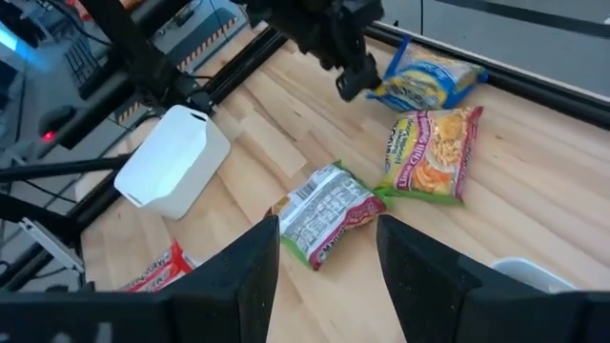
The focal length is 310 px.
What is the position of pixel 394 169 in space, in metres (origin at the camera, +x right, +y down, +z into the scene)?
(0.120, -0.006, 0.401)

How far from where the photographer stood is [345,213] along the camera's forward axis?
37.2cm

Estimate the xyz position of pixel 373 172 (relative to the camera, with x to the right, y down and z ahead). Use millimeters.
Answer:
(101, -1, 440)

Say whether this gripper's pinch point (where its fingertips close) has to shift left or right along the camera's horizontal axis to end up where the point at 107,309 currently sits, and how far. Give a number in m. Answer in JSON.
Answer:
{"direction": "left", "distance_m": 0.033}

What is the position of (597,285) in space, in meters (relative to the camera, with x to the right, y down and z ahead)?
(0.271, 0.102, 0.281)

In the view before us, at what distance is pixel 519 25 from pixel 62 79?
191.6 centimetres

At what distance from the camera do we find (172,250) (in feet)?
1.27

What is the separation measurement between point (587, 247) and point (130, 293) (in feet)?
1.31

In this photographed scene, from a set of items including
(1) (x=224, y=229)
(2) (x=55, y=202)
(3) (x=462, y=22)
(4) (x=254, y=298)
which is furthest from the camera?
(3) (x=462, y=22)

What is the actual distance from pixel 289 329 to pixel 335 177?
0.20 meters

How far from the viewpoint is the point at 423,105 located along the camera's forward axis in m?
0.42

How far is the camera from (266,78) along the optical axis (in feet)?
2.19

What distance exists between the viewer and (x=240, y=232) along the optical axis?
1.613 feet

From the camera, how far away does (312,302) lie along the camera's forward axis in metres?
0.39

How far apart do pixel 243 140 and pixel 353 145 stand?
8.95 inches

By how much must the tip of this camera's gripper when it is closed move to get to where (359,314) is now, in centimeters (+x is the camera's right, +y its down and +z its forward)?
(5.6, 14.4, 24.6)

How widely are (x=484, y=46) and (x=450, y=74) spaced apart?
4.509 feet

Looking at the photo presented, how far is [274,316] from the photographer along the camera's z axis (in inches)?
15.67

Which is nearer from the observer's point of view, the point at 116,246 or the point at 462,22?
the point at 116,246

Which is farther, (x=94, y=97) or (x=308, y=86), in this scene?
(x=94, y=97)

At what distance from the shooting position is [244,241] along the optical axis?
0.271ft

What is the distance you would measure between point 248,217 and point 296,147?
143mm

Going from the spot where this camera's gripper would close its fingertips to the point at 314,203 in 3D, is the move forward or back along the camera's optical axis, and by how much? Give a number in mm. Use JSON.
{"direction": "forward", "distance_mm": 290}

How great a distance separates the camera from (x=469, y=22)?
5.291 ft

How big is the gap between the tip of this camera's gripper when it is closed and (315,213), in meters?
0.28

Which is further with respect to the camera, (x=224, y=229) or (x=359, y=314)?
(x=224, y=229)

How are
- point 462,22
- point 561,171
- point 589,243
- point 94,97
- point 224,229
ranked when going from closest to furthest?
1. point 589,243
2. point 561,171
3. point 224,229
4. point 94,97
5. point 462,22
